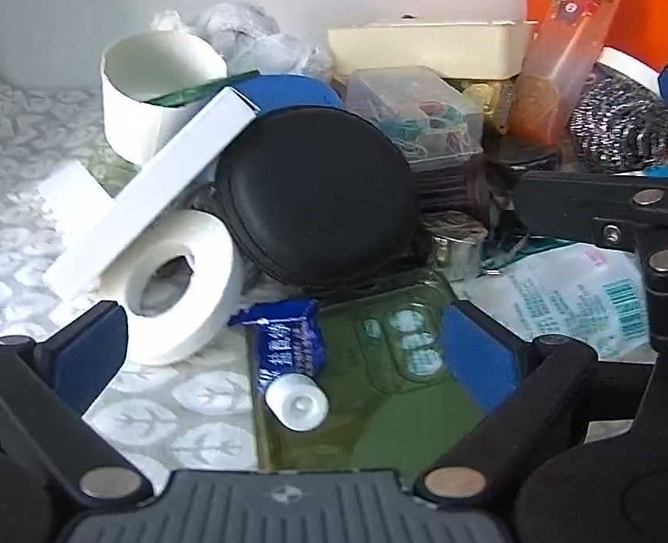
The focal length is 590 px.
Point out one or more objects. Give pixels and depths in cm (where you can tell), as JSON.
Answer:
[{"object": "white flat box", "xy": [159, 193], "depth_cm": 21.2}, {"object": "small blue tube", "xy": [288, 358], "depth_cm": 20.4}, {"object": "black round case", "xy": [320, 201], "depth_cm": 21.7}, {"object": "white bowl", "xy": [159, 91]}, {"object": "green phone case", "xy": [387, 374]}, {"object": "white tape roll", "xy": [182, 288]}]

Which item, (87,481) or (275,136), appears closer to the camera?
(87,481)

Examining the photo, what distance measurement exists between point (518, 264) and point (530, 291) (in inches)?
0.67

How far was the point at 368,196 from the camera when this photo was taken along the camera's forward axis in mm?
223

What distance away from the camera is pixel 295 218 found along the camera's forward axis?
0.213 meters

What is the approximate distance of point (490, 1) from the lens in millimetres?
406

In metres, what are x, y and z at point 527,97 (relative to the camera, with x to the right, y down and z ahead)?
(0.104, -0.089, 0.295)

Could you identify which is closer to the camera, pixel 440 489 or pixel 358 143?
pixel 440 489

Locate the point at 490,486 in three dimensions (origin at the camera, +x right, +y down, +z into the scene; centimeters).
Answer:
(1.9, 2.6, 6.7)

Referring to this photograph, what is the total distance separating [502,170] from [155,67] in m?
0.180

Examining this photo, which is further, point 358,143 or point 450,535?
point 358,143

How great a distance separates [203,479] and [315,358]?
0.136 meters

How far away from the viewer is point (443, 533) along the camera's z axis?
0.197ft

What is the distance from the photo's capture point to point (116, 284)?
0.235 metres

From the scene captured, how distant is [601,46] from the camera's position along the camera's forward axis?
273 mm

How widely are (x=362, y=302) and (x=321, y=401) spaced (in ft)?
0.149

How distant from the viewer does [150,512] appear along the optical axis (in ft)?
0.202

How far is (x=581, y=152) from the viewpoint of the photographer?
10.76 inches
